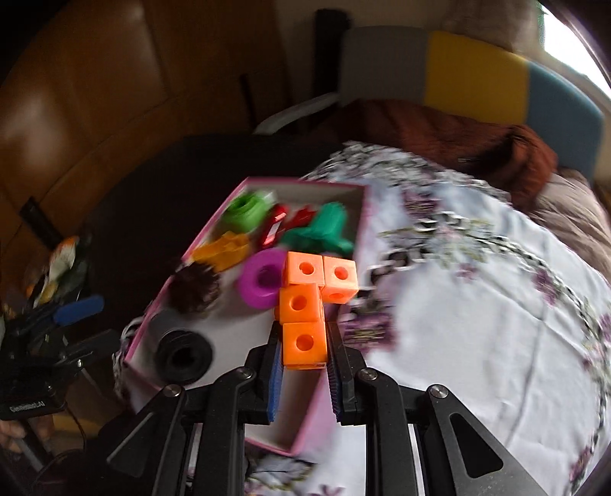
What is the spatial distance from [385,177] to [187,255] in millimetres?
297

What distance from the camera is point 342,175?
344 mm

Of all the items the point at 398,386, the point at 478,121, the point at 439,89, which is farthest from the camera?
the point at 439,89

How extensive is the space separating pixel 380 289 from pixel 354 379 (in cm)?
15.4

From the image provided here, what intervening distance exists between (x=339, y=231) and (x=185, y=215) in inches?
10.16

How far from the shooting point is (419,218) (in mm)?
272

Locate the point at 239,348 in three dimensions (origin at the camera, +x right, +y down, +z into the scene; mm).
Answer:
(-58, 74, 198)

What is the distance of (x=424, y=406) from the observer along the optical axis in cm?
6.3

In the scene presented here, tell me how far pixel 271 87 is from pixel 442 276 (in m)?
1.321

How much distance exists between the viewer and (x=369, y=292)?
22.1cm

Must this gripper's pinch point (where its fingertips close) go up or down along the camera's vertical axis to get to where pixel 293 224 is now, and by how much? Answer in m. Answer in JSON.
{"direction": "up", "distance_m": 0.085}

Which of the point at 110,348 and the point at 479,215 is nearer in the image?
the point at 110,348

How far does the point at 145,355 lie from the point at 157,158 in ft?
2.207

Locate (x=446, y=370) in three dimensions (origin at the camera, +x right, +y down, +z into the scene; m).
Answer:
(0.124, 0.090, 0.162)

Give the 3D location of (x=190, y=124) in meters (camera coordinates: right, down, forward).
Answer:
(-0.489, -0.617, 0.791)

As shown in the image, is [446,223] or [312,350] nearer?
[312,350]

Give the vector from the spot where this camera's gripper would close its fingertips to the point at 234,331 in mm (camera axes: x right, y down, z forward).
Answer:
(-67, 24, 81)

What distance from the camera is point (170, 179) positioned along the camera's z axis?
45.2cm

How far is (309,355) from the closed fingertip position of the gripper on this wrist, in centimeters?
3.2

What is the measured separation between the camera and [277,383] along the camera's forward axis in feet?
0.274

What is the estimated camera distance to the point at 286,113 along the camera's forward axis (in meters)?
0.655

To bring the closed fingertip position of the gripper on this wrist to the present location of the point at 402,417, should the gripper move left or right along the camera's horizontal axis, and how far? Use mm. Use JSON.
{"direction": "right", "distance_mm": 28}

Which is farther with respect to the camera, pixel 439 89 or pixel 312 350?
pixel 439 89

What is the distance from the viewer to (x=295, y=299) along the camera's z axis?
11.3cm

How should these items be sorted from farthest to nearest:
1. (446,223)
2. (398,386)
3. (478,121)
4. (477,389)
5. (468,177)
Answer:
1. (478,121)
2. (468,177)
3. (446,223)
4. (477,389)
5. (398,386)

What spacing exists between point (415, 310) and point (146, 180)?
65.8cm

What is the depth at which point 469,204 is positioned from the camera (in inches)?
11.00
